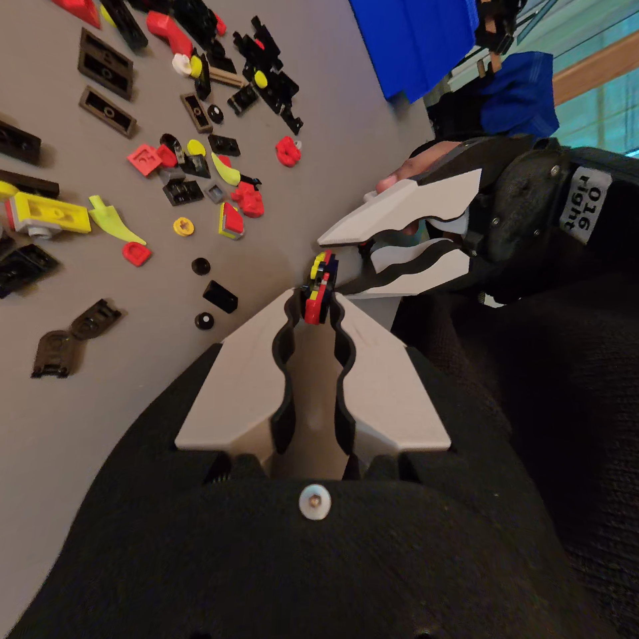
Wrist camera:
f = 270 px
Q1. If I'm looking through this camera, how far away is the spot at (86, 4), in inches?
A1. 3.9 inches.

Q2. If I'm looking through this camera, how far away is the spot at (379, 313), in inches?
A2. 10.2 inches.

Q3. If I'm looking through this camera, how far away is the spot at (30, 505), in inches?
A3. 3.0 inches.

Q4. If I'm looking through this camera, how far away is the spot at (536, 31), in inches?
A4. 150.3 inches.

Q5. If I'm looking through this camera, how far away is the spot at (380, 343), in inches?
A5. 3.8 inches.

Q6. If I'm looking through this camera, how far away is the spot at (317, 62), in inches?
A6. 9.0 inches.

